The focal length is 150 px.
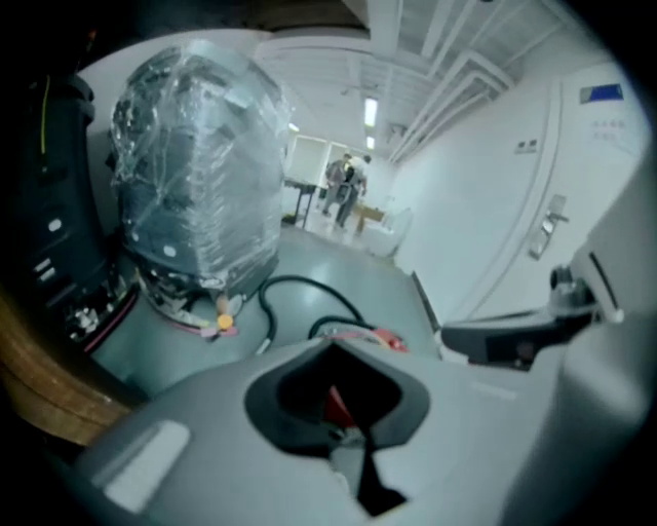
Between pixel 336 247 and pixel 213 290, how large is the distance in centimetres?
140.3

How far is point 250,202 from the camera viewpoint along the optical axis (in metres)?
0.544

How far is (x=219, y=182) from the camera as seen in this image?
0.368 meters

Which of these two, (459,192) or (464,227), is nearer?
(464,227)

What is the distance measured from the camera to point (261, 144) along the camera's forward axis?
452 mm

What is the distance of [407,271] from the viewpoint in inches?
75.79

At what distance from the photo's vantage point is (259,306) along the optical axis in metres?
0.801

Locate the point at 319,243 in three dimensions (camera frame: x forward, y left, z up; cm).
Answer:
(173.5, 11.1, 21.3)

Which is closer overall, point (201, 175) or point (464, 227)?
point (201, 175)

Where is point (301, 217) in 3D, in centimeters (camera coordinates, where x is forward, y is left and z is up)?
(219.9, 41.5, 66.9)

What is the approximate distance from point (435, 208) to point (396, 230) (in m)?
0.946

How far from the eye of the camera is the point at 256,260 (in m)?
0.743

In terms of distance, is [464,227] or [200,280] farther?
[464,227]

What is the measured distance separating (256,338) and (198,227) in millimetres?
533

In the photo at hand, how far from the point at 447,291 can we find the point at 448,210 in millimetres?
913

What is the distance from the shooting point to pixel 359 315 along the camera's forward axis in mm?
937

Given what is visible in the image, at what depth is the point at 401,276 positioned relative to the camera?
1.676 m
